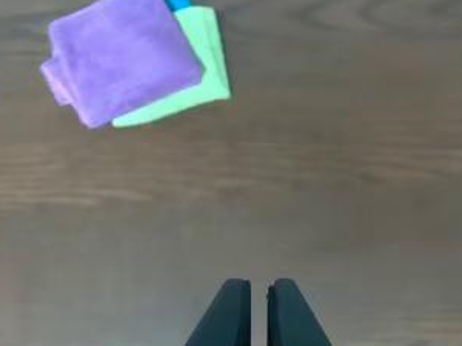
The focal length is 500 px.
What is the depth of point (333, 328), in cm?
53.0
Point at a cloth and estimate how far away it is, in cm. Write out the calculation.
Pixel: (122, 62)
Opposite edges: (51, 87), (179, 27)
Size in the image = sqrt((179 - 51)**2 + (87 - 27)**2) = 141 px
Physical size ~ 16.3 cm
Depth = focal length * physical size / size in the image = 500 * 16.3 / 141 = 57.8 cm
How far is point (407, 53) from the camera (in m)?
0.681
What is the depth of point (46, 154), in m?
0.601
